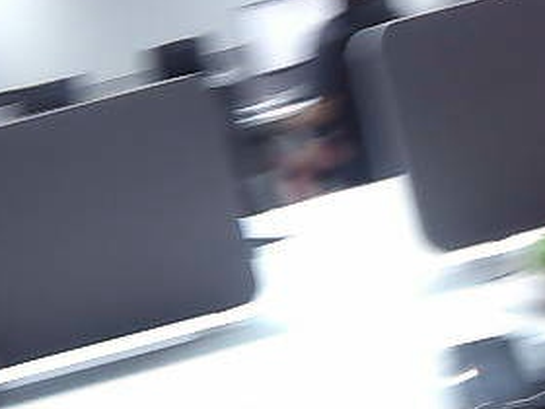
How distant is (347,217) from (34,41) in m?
3.851

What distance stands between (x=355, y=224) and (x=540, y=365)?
3.053 feet

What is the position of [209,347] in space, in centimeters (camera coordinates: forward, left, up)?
(120.1, 8.6, -19.6)

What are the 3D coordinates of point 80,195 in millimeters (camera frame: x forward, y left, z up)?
(1214, 265, 13)

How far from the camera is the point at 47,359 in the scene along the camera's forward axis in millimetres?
1257

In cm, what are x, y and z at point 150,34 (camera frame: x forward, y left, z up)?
(515.4, 69.8, 96.8)

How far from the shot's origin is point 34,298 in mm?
1232

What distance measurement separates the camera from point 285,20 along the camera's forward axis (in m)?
4.728

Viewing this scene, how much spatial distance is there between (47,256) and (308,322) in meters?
0.377

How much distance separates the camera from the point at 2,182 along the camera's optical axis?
119.0 centimetres

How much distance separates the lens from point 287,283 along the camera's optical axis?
1.451 m

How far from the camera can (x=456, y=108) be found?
130.0 centimetres

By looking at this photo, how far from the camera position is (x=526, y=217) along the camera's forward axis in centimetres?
134.2

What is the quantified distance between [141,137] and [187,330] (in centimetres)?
29.6

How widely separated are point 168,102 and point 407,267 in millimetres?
460

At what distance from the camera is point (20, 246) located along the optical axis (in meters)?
1.213

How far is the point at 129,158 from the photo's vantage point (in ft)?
3.992
